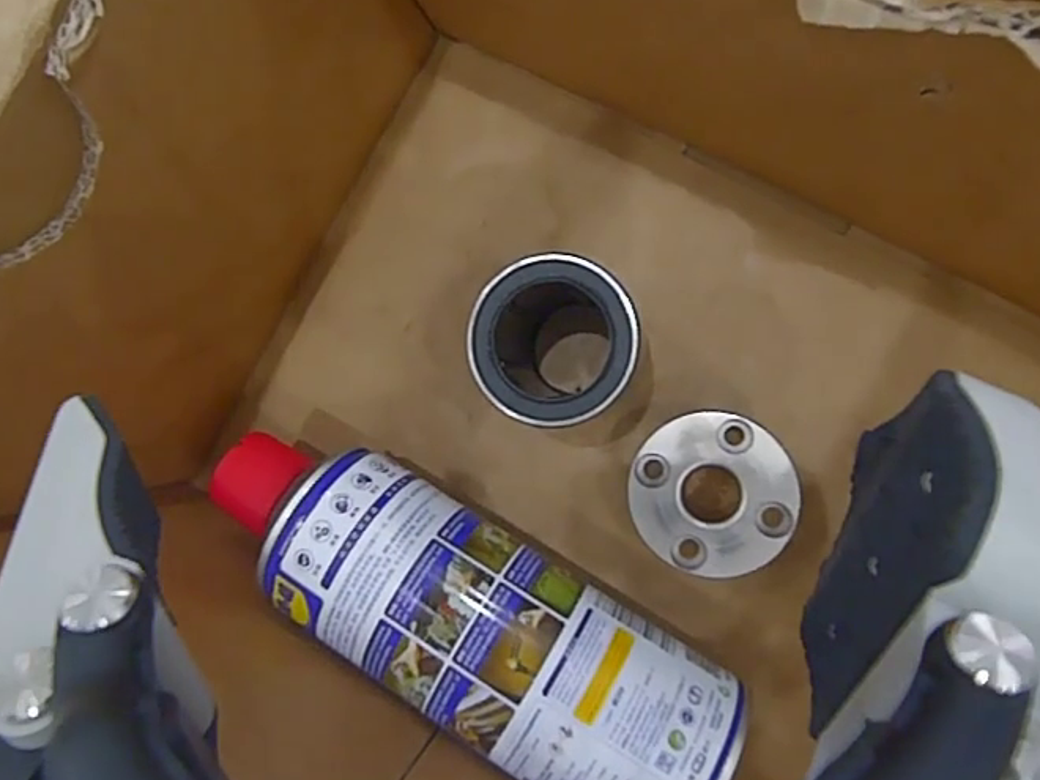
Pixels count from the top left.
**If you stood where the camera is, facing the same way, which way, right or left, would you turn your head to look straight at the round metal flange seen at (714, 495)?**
right

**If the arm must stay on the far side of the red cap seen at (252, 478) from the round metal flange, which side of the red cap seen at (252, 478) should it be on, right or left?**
left

